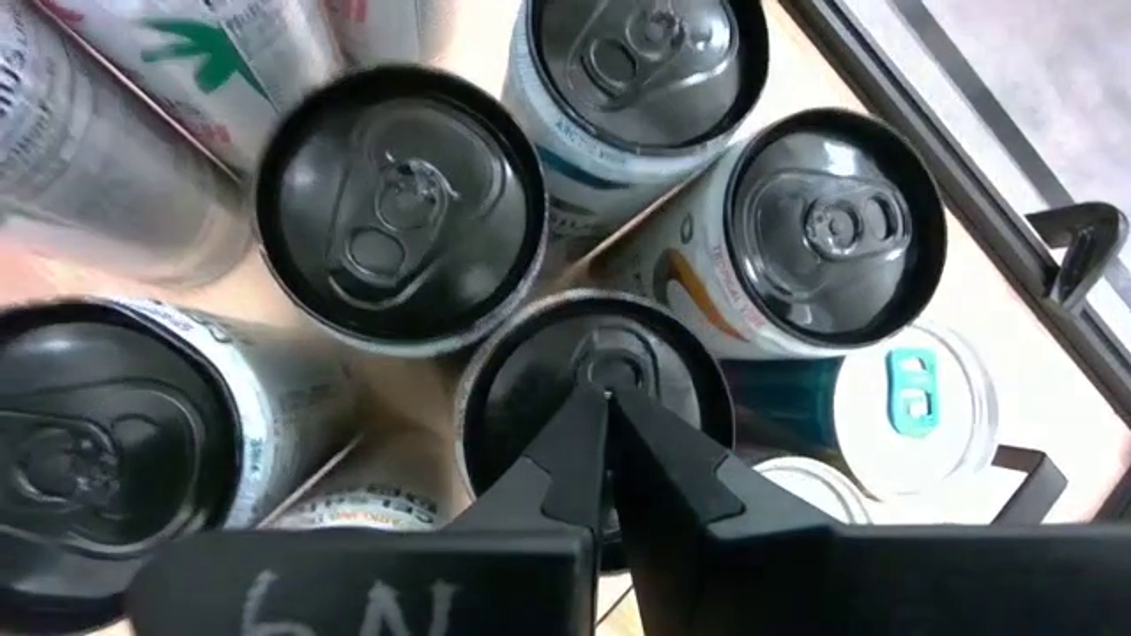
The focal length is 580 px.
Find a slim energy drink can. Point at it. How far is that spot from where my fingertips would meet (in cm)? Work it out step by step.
Where the fingertips would meet: at (615, 414), depth ≈ 10.9 cm
Slim energy drink can: at (787, 255), depth ≈ 12.5 cm
Ahead = object depth − fingertip depth = 12.5 − 10.9 = 1.6 cm
Right of the fingertips ≈ 3.9 cm
Down from the fingertips ≈ -3.2 cm
Distance = √(ahead² + right² + down²) = √(1.6² + 3.9² + (-3.2)²) = 5.3 cm
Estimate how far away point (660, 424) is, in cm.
8.5
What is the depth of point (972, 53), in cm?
147.2
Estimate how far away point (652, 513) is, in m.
0.076
